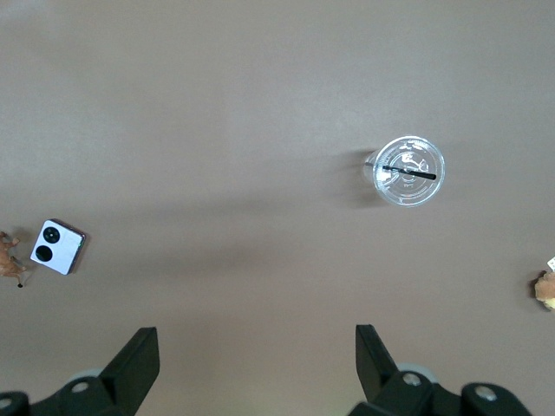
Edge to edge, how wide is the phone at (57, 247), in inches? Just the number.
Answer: 3.1
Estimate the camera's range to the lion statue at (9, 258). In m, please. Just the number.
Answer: 0.614
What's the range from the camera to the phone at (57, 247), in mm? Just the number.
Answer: 611
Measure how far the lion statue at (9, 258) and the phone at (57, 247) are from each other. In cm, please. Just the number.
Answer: 9.3
